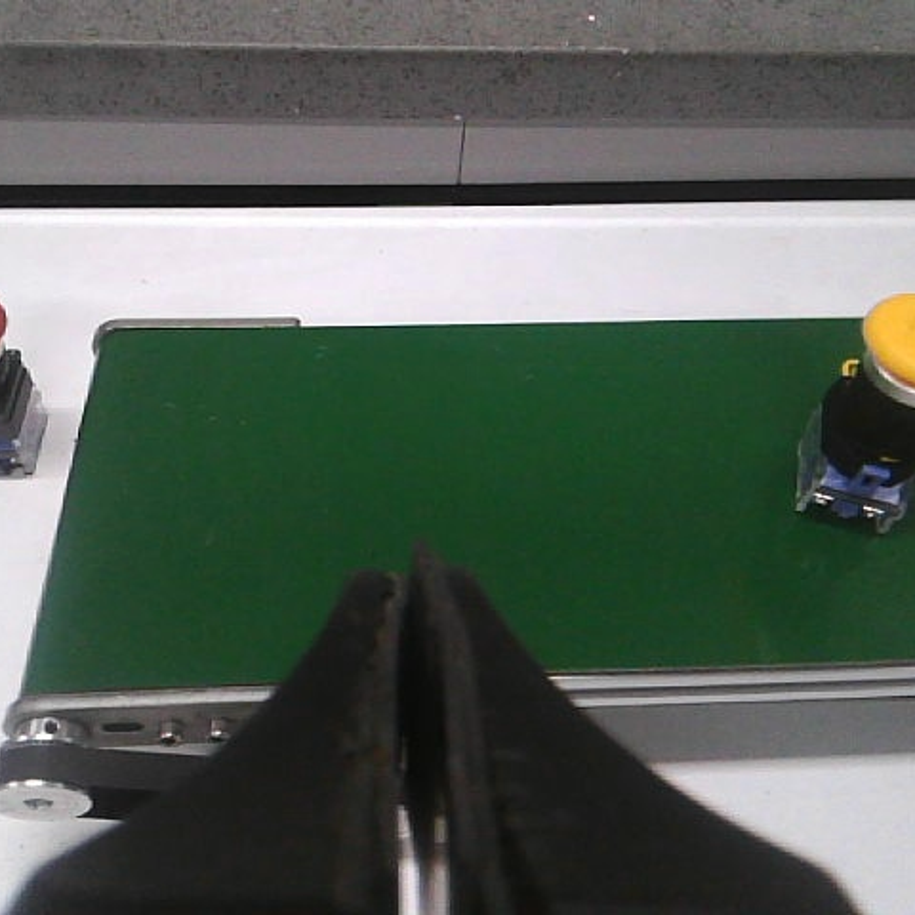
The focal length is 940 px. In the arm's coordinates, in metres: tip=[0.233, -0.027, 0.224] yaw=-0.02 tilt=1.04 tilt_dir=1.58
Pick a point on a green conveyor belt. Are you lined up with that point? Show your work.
Green conveyor belt: at (601, 467)
Spot straight below the gripper: below the picture
Offset right in the picture ≈ 0.068 m
Offset up in the picture ≈ 0.148 m
Picture right, in the arm's axes = (cos(yaw), sin(yaw)) = (cos(-0.02), sin(-0.02)) = (1.000, -0.020)
Picture up, in the arm's axes = (-sin(yaw), cos(yaw)) = (0.020, 1.000)
Move = offset right × picture right + offset up × picture up = 0.068 × (1.000, -0.020) + 0.148 × (0.020, 1.000) = (0.071, 0.147) m
Goal = tip + move = (0.233, -0.027) + (0.071, 0.147) = (0.304, 0.120) m
Length of the move = √(0.071² + 0.147²) = 0.163 m
Lined up (within 0.02 m)? 0.163 ≥ 0.02, so no
